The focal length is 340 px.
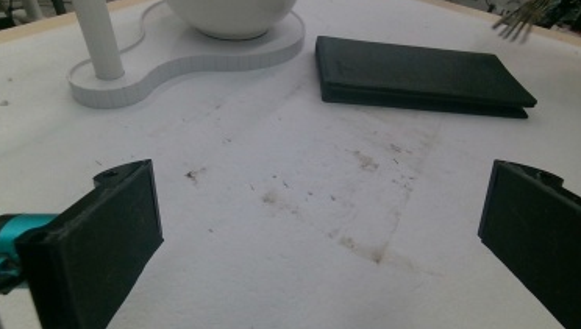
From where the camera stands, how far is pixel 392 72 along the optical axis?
29.8 cm

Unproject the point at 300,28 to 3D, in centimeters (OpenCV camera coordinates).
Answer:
(1.1, -14.7, 36.9)

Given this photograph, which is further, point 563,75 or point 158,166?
point 563,75

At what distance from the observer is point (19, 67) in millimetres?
276

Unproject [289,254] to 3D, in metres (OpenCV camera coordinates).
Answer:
(0.000, 0.047, 0.174)

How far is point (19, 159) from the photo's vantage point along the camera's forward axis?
0.20m

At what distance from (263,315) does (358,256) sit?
59 mm

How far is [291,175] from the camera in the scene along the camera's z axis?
21.7 cm

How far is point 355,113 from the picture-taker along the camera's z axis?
0.28 meters

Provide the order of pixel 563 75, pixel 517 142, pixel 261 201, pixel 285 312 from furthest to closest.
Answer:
1. pixel 563 75
2. pixel 517 142
3. pixel 261 201
4. pixel 285 312

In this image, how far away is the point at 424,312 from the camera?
15.9cm

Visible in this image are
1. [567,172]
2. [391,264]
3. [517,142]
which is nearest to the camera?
[391,264]

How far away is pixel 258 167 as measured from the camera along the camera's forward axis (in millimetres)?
219

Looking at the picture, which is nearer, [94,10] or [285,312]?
[285,312]

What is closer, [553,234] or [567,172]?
[553,234]

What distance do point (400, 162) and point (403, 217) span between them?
0.165 feet

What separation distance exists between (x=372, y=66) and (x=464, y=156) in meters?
0.11

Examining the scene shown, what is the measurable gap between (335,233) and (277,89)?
0.15 meters

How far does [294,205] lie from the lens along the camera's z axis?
7.85 inches

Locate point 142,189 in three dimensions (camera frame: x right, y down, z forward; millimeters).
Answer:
(-38, 6, 86)

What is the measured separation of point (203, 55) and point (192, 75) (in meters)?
0.02

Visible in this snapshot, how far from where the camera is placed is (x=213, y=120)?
25.1cm

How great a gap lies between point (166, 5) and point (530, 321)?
0.41m
